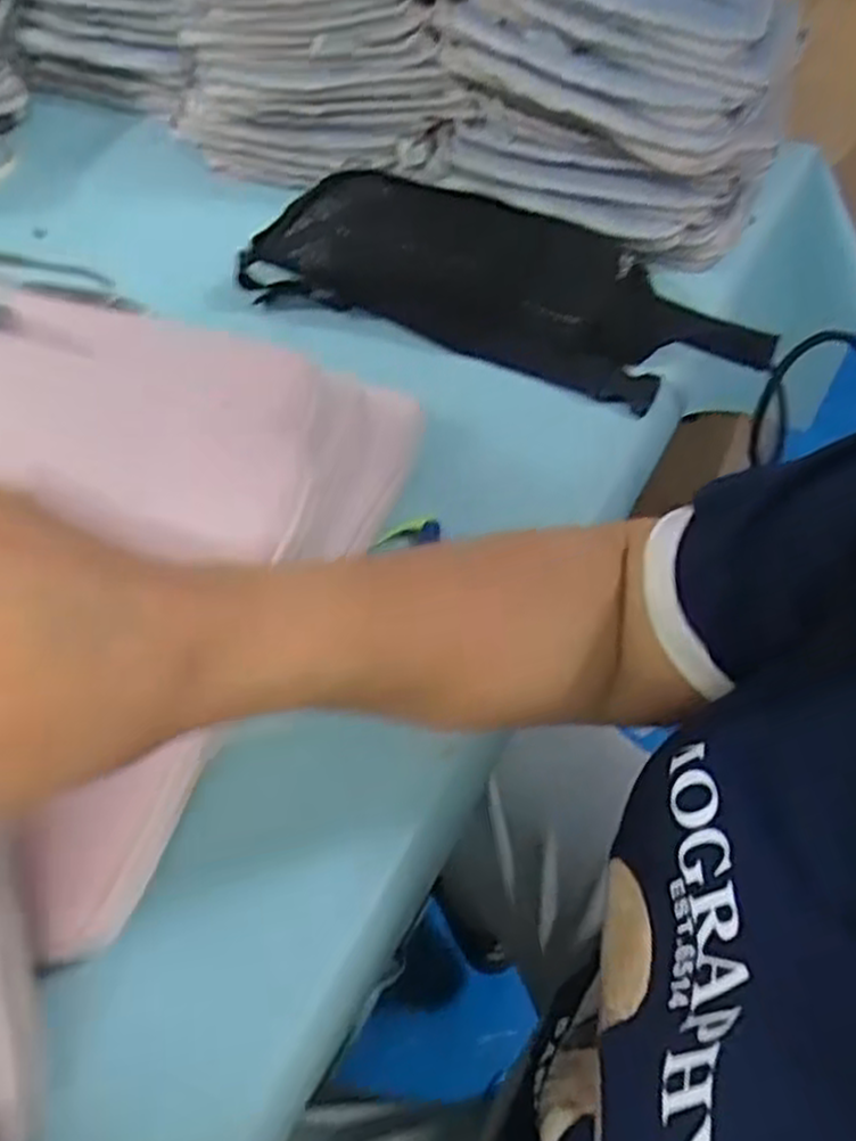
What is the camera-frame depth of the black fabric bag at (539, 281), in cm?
61.8
